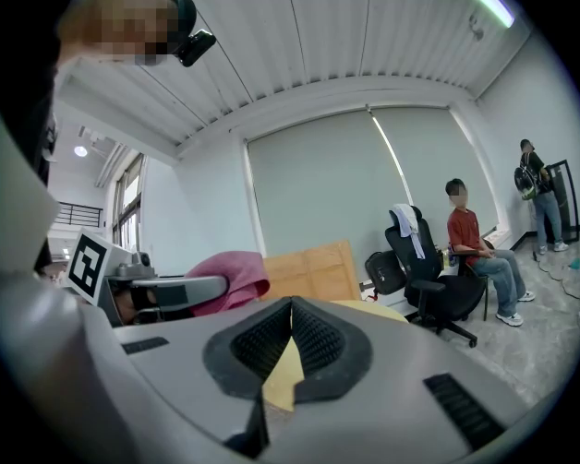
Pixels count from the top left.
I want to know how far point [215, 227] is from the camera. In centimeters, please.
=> 152.4 cm
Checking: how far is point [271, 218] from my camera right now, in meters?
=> 1.568 m
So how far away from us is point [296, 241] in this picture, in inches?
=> 59.0 in
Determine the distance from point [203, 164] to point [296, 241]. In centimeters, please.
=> 164.7 cm
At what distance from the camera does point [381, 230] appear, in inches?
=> 53.0 in
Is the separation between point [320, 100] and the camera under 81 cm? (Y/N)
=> N
